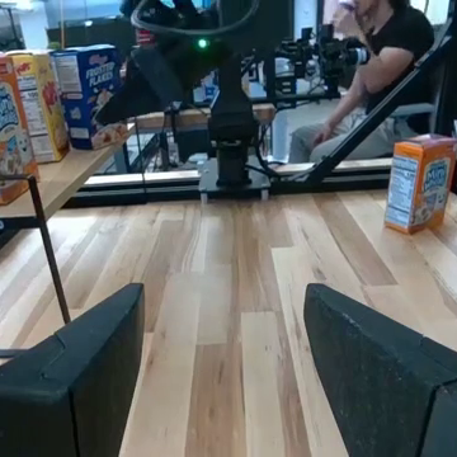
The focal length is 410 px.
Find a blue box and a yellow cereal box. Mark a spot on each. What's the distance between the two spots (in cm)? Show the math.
Blue box: pixel (86, 65), depth ~ 51.0 cm
Yellow cereal box: pixel (31, 61), depth ~ 44.2 cm
Difference across the image ~ 4.9 cm
Depth difference = 51.0 - 44.2 = 6.8 cm
Straight-line distance = sqrt(difference across the image**2 + depth difference**2) = sqrt(4.9**2 + 6.8**2) = 8.4 cm
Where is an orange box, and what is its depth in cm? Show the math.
Position in the image: (423, 165)
Edges: (412, 232), (428, 135)
Size in the image = sqrt((428 - 412)**2 + (232 - 135)**2) = 98 px
True size ~ 13.0 cm
Distance from the camera = focal length * true size / size in the image = 410 * 13.0 / 98 = 54.4 cm
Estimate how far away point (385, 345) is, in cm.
7.1
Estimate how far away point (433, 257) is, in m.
0.503
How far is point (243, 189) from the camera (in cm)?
72.3
